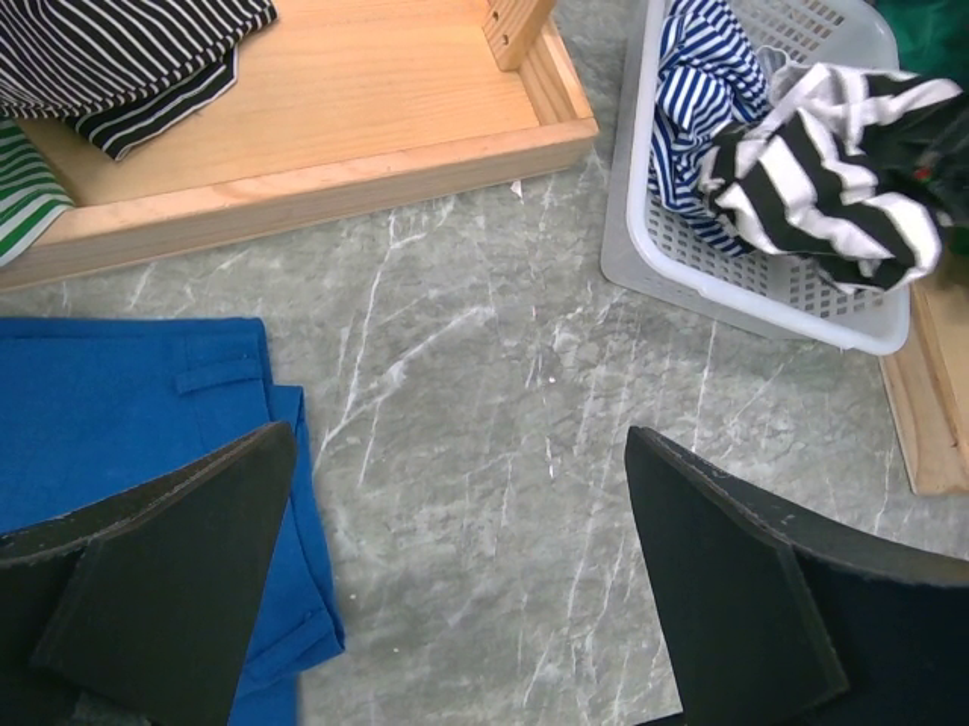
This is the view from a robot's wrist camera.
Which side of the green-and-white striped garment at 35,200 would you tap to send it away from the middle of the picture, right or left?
right
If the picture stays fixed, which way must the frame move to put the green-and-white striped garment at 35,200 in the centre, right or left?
left
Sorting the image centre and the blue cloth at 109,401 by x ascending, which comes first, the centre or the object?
the object
